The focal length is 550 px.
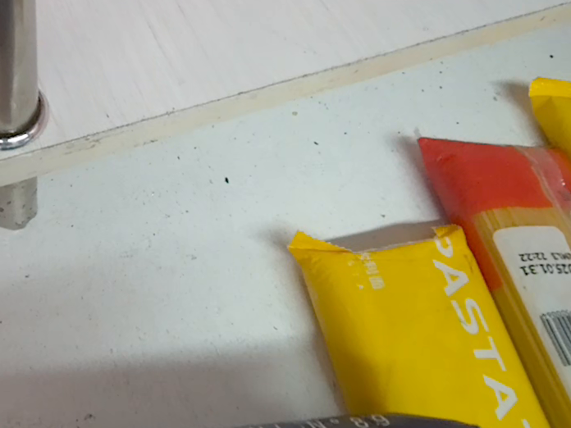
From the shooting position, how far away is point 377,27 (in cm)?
26.3

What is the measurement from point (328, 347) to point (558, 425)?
8.9cm

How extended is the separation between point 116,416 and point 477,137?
250 mm

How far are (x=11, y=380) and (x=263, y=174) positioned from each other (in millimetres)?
152

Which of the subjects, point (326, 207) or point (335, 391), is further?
point (326, 207)

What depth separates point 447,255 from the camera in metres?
0.271

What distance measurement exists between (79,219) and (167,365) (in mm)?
72

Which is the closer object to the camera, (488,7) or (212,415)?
(212,415)

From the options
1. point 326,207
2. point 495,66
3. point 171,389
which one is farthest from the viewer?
point 495,66

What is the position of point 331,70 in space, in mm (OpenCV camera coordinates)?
(17, -57, 242)

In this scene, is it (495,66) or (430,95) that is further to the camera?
(495,66)

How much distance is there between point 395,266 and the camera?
0.842ft

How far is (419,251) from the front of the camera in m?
0.265

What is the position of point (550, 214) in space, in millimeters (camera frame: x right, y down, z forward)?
(118, -2, 304)

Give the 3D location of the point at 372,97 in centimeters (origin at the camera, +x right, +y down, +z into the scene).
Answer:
(4.6, -6.4, 34.0)

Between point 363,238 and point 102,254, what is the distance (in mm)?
128

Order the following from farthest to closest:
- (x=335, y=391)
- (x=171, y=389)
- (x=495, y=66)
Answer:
(x=495, y=66)
(x=335, y=391)
(x=171, y=389)

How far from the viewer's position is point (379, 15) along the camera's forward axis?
268 mm

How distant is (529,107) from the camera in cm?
38.1

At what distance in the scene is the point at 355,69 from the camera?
0.251 metres

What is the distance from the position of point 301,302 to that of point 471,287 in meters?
0.070

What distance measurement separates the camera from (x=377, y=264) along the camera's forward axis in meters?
0.255

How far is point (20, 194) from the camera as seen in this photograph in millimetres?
206
